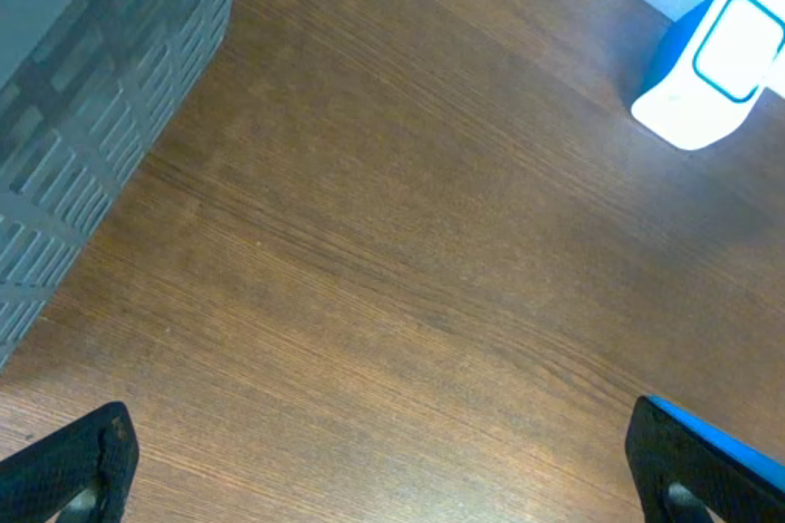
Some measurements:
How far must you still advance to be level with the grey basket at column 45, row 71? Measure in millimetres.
approximately 95 mm
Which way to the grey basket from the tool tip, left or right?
left
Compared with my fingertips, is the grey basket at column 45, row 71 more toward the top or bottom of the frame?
top
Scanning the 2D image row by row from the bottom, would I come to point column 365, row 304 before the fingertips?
no
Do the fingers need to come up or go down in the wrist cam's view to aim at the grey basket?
up
